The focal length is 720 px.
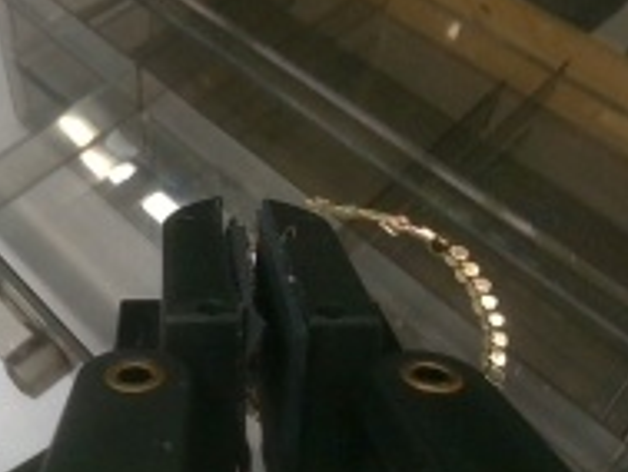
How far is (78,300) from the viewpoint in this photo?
24.3 centimetres

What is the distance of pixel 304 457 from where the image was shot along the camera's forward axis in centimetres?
7.9

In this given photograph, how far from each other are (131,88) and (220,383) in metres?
0.143

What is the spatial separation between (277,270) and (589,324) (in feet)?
0.285

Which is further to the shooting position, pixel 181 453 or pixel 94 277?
pixel 94 277

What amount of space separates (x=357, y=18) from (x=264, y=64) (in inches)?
5.04

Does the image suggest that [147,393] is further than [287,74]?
No

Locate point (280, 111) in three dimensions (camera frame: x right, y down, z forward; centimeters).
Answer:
(-0.9, -3.0, 17.5)

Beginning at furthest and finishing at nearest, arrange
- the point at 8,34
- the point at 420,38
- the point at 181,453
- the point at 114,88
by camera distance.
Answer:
the point at 420,38 → the point at 8,34 → the point at 114,88 → the point at 181,453

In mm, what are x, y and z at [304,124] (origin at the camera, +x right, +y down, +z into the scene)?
(-3, -26, 173)

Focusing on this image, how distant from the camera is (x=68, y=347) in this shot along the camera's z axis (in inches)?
5.40

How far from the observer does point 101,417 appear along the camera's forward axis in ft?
0.206

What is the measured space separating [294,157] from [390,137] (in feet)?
0.083

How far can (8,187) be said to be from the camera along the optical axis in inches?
10.39

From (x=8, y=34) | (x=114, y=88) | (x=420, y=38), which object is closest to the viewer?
(x=114, y=88)

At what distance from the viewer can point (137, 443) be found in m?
0.060

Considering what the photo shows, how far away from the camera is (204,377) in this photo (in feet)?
0.254

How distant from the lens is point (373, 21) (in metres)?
0.291

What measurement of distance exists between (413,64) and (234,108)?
0.122 metres

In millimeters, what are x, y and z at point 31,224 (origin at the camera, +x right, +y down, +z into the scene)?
(-106, -4, 257)

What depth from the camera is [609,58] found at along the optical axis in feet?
0.848

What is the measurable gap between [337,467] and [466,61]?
0.228m

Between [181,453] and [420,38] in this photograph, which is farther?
[420,38]
